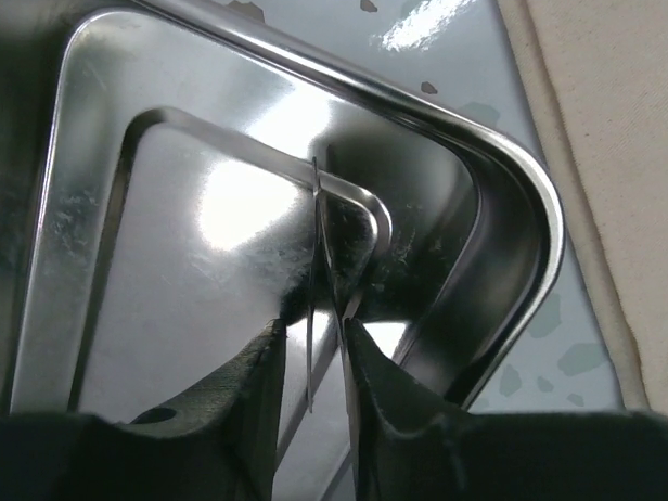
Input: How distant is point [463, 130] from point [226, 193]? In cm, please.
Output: ~8 centimeters
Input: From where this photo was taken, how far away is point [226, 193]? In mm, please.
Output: ~142 millimeters
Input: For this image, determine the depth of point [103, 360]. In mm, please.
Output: ~172 millimeters
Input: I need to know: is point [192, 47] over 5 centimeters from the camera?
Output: yep
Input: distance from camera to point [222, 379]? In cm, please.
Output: ~9 centimeters
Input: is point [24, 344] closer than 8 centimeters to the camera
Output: nope
